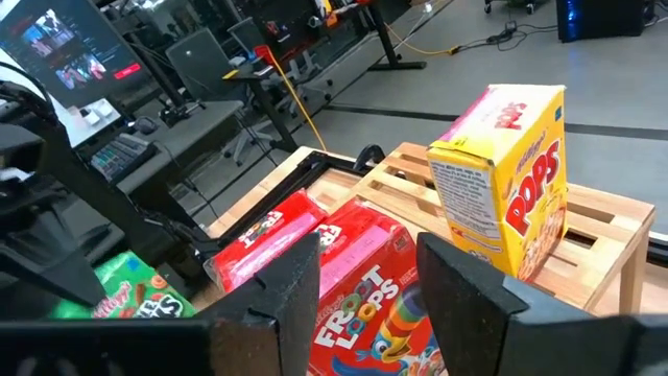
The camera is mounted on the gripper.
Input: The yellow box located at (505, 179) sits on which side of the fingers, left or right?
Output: Right.
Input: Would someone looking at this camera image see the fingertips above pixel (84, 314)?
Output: Yes.
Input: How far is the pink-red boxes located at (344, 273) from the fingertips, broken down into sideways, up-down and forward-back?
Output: 0.9 centimetres left, 3.2 centimetres down and 3.1 centimetres forward.
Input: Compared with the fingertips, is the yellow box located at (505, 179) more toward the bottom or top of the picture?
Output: Top.
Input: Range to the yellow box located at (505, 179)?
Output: 17.0 centimetres.
